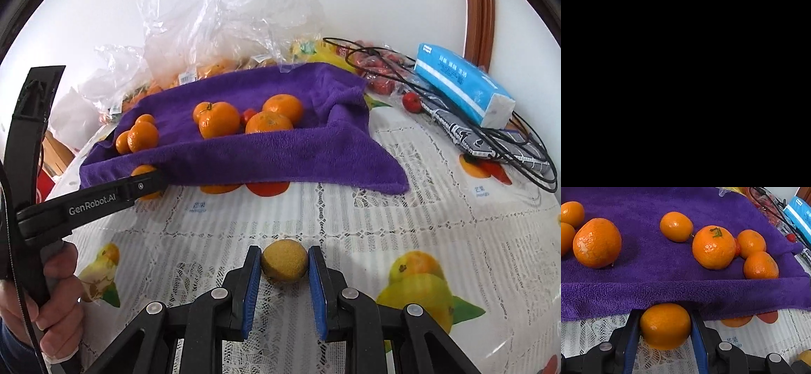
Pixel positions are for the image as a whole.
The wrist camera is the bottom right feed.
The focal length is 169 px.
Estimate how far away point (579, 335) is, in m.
0.107
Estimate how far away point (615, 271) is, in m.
0.146
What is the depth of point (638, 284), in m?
0.103
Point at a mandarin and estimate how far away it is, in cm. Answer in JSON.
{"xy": [665, 326], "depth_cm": 9.7}
